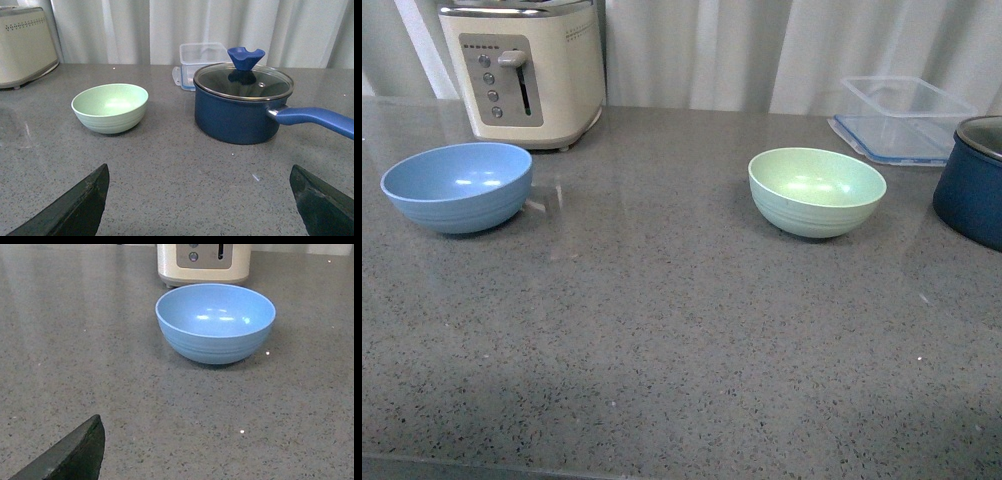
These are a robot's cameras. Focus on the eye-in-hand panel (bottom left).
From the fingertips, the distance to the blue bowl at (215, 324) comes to thirty-five centimetres.
